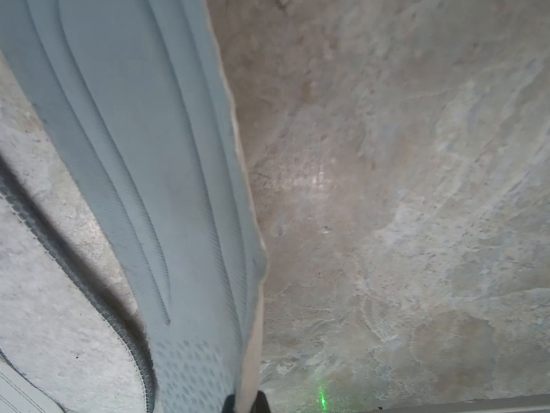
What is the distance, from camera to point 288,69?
0.325ft

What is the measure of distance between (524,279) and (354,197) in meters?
0.100

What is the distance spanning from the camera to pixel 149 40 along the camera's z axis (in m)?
0.086

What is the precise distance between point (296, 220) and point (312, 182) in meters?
0.017

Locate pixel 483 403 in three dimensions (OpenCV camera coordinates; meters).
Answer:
(0.141, 0.126, 0.205)

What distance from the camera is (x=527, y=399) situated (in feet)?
0.675

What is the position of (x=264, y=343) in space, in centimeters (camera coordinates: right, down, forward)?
(-0.7, 7.5, 16.4)

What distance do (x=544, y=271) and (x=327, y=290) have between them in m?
0.101

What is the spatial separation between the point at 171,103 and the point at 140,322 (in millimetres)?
113

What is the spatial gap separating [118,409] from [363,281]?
0.620 ft

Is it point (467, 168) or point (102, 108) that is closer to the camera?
point (102, 108)

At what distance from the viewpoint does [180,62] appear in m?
0.088

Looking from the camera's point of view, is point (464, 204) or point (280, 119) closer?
point (280, 119)

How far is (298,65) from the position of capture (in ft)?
0.325

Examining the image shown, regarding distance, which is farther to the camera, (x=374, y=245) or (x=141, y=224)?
(x=374, y=245)

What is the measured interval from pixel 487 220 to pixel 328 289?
0.071 metres

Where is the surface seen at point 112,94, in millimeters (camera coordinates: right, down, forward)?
(-52, -33, 91)

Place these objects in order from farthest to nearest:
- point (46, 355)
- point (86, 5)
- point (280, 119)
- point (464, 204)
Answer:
point (46, 355)
point (464, 204)
point (280, 119)
point (86, 5)

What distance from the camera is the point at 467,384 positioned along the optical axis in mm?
196

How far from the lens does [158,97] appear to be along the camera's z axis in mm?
92

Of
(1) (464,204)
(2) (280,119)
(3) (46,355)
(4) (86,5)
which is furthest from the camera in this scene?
(3) (46,355)

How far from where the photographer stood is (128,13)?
82 millimetres

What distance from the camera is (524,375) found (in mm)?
195
